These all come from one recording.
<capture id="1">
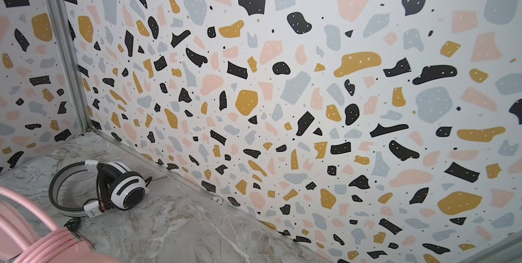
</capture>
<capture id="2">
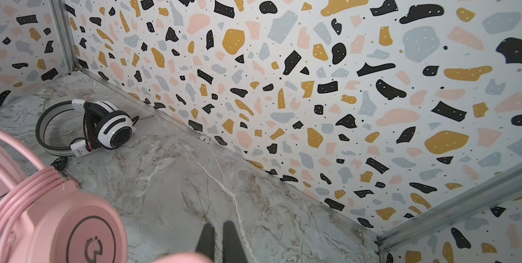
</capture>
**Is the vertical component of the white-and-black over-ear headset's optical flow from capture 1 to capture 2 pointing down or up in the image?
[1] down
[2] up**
2

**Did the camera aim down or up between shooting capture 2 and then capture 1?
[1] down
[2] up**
2

